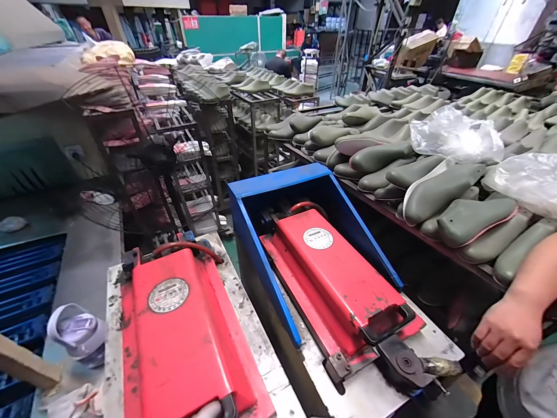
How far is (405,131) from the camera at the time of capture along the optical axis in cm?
111.0

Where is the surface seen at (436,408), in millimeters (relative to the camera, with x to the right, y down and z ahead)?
(787, 992, 1168)

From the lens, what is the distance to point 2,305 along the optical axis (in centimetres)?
90.6

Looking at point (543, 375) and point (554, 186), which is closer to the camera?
point (543, 375)

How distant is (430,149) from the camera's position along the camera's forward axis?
2.667 feet

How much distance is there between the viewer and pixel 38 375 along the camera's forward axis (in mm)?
637

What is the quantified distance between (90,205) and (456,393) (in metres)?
2.320

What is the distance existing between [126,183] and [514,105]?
9.041ft

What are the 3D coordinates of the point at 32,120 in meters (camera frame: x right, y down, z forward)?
(-1.399, -0.503, 1.333)

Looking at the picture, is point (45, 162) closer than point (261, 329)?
No

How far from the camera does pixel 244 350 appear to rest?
22.86 inches

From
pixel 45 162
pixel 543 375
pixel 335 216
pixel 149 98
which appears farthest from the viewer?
pixel 149 98

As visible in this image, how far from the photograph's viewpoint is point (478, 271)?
62.8 cm

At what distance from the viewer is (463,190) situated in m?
0.672

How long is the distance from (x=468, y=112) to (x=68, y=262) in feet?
8.210

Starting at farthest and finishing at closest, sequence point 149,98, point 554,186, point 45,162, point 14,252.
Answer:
point 149,98 → point 45,162 → point 14,252 → point 554,186

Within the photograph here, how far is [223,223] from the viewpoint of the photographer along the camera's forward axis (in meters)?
2.017

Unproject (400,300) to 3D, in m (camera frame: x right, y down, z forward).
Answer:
(0.317, 0.237, 0.610)

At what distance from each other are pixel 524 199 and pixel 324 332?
66.9cm

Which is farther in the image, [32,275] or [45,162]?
[45,162]

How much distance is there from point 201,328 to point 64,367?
54.7 cm

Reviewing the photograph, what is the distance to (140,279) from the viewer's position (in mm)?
647

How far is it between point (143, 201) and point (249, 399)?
4.704ft
